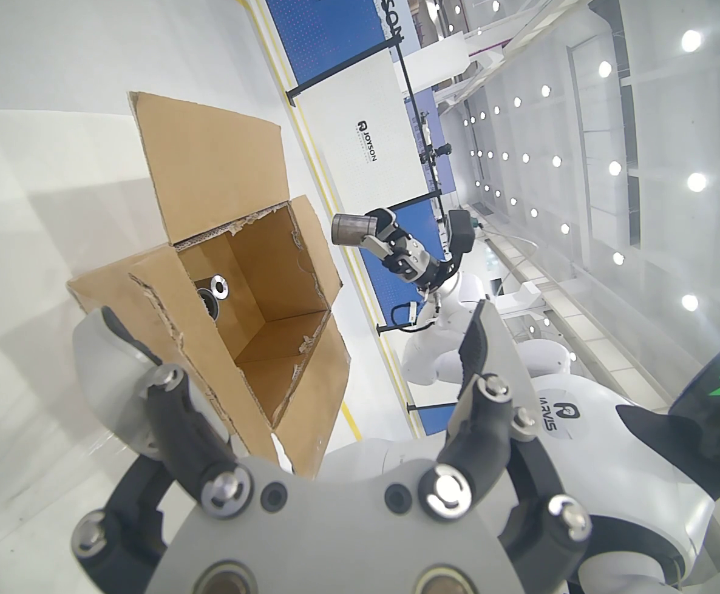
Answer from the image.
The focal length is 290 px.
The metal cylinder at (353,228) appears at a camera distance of 0.5 m.
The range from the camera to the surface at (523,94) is 5.9 m.
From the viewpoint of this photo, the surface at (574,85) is 4.7 m away.
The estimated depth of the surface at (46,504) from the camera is 0.2 m.
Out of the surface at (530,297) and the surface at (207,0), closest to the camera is the surface at (207,0).
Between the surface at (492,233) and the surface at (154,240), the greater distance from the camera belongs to the surface at (492,233).
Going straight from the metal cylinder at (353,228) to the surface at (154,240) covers 0.3 m.
